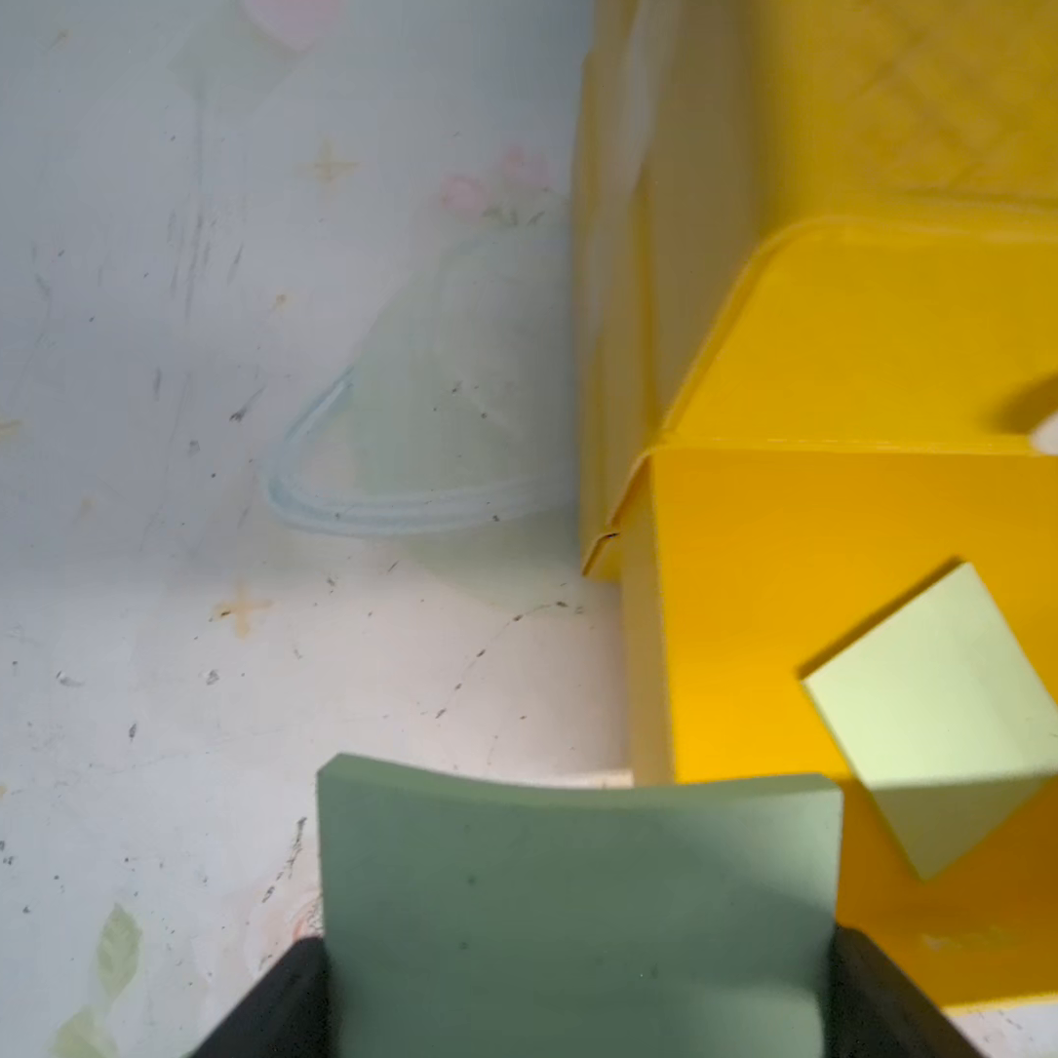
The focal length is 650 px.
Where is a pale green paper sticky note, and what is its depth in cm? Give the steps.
Pixel: (943, 717)
Opposite edges: (883, 621), (1006, 817)
Span in pixels = √((1006 − 883)² + (817 − 621)²) = 231 px
True span ≈ 7.6 cm
Depth = focal length × true span ÷ span in pixels = 650 × 7.6 ÷ 231 = 21.4 cm
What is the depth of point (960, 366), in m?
0.122
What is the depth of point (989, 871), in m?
0.225
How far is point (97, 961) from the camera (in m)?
0.256
